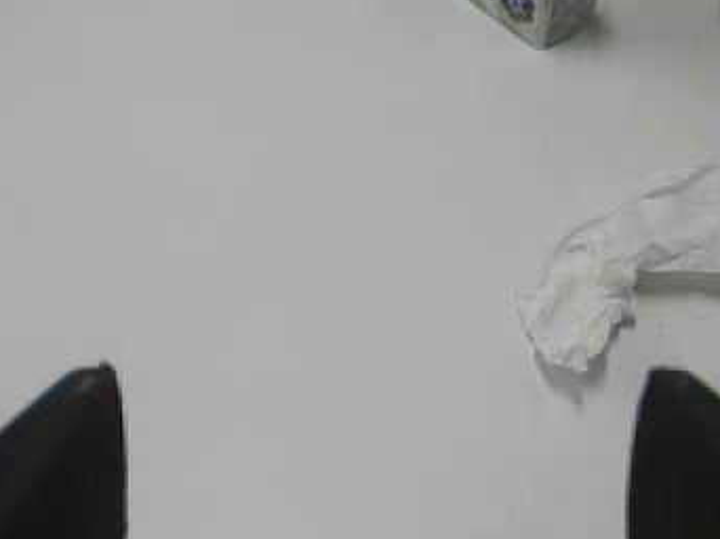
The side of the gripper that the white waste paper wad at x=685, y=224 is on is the right.
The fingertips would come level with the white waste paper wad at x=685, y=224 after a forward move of 30 cm.
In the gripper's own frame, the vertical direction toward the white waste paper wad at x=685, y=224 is down.
